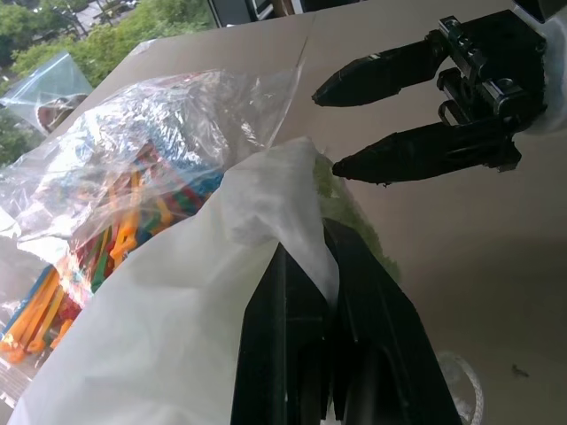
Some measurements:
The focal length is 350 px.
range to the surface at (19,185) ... 0.294 meters
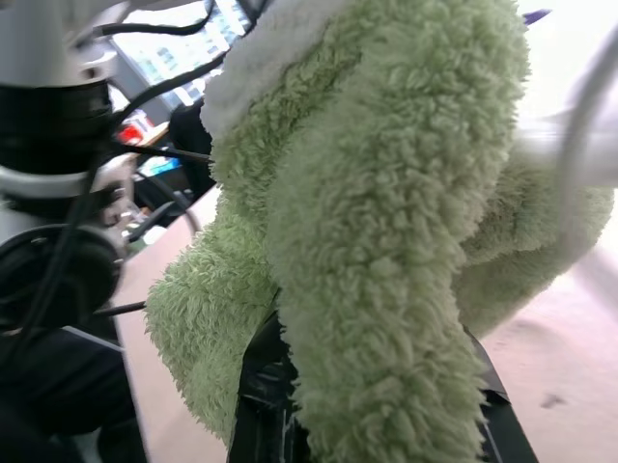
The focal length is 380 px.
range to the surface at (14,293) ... 0.187 meters
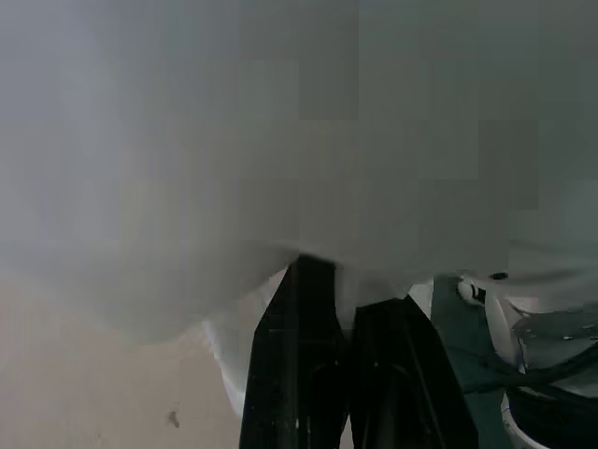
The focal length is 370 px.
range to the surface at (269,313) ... 0.068 meters
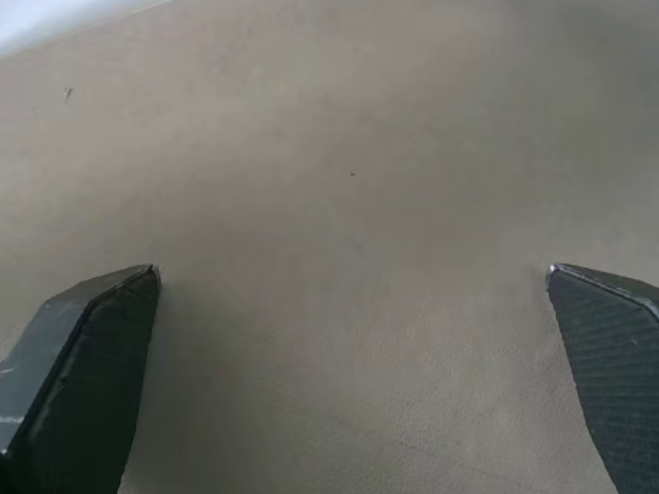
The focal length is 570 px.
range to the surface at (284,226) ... 0.109 meters
